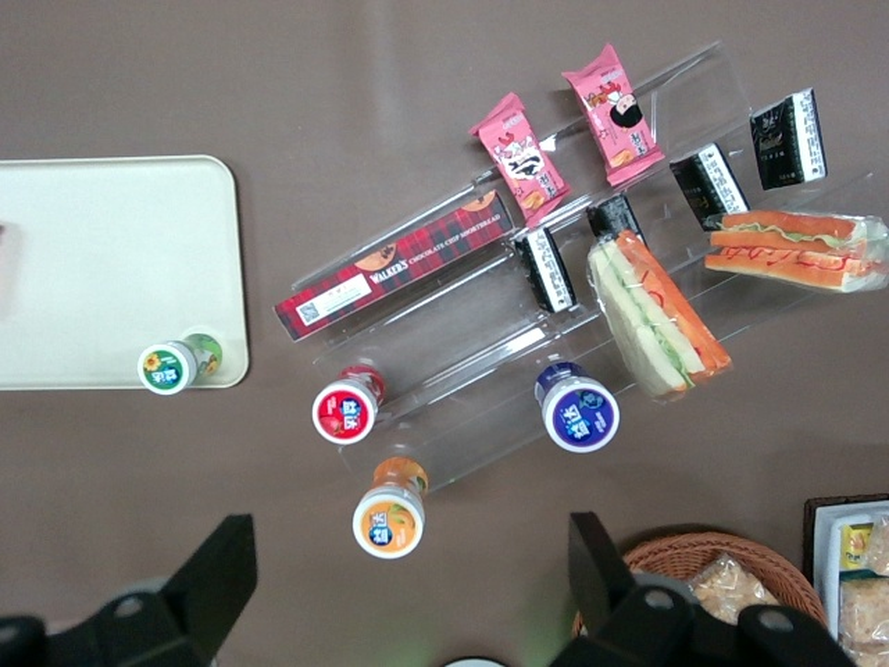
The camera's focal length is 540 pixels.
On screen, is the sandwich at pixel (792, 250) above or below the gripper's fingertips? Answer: The sandwich at pixel (792, 250) appears above the gripper's fingertips in the photo.
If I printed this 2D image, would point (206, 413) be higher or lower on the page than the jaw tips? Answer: In the 2D image, point (206, 413) appears higher than the jaw tips.
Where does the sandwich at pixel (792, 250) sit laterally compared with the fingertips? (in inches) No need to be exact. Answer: Best guess: 10 in to the right.
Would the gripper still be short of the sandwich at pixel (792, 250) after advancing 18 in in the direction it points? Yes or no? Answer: no
